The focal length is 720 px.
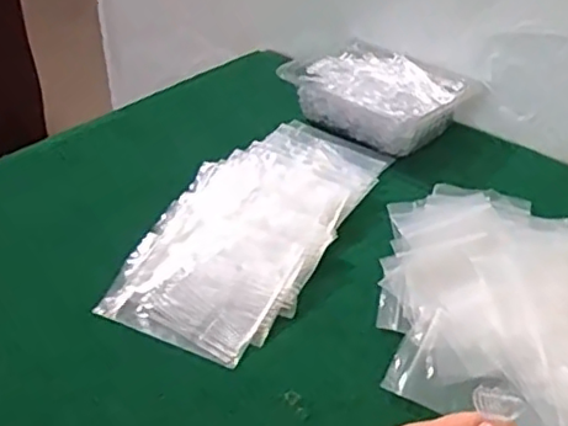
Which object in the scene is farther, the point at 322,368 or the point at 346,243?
the point at 346,243

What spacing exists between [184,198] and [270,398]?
0.200m

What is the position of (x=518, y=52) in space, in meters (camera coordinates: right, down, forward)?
(0.217, -0.149, 0.684)

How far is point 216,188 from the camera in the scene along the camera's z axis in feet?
2.016

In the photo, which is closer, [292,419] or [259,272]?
[292,419]

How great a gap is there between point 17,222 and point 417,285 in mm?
342

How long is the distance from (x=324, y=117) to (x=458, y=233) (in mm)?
229

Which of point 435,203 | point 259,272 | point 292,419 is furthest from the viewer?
point 435,203

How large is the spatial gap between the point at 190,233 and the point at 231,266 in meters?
0.048

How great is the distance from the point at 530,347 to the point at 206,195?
27.9 centimetres

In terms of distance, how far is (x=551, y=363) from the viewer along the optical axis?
1.593ft

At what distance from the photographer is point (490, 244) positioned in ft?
1.822

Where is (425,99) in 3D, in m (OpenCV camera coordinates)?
(0.136, -0.109, 0.701)

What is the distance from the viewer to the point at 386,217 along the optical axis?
24.14 inches

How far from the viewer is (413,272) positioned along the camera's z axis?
54.2 cm

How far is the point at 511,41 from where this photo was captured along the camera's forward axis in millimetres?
682

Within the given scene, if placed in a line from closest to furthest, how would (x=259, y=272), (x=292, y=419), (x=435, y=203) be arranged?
1. (x=292, y=419)
2. (x=259, y=272)
3. (x=435, y=203)

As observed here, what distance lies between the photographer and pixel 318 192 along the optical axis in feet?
2.023

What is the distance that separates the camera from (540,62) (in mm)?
677

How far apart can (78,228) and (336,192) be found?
226 mm

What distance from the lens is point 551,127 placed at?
700mm

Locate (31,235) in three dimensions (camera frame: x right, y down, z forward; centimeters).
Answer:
(-21.6, 1.9, 60.9)

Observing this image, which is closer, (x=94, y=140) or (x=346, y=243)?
(x=346, y=243)
